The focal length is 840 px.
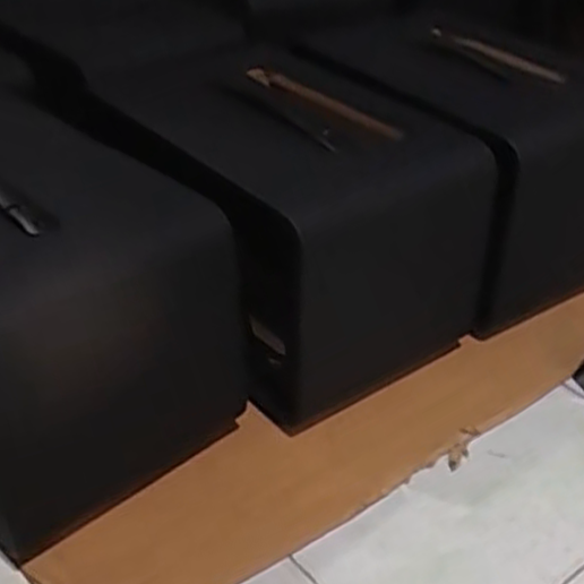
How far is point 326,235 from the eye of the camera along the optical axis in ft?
2.564

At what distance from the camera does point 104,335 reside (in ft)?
2.755

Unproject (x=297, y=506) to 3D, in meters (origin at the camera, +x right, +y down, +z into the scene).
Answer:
(0.005, 0.207, 0.806)

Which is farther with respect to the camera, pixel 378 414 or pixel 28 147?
pixel 378 414

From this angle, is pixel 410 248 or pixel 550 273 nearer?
pixel 410 248

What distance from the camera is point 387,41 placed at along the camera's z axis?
4.253 feet

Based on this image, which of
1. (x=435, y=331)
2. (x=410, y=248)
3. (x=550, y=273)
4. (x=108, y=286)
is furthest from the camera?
(x=550, y=273)

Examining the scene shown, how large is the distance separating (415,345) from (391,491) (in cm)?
19.3

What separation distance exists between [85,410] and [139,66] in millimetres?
503

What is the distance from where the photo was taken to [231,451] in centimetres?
85.0

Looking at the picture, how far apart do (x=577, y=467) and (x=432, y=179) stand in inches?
13.05

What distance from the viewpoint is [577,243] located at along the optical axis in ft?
3.511

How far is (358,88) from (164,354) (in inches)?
14.51

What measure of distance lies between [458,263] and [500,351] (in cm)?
14.4

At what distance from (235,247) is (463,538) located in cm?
35.0

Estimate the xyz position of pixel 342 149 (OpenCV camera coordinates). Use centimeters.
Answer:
(5.1, -14.4, 86.2)

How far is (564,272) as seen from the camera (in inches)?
42.57

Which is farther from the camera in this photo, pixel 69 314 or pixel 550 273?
pixel 550 273

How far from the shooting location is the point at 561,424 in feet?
2.987

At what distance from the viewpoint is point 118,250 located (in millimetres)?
759

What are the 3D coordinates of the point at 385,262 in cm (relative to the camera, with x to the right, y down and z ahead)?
(9.5, -3.0, 85.6)

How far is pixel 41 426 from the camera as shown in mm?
936

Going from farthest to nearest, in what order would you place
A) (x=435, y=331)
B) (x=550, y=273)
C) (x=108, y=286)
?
(x=550, y=273) → (x=435, y=331) → (x=108, y=286)
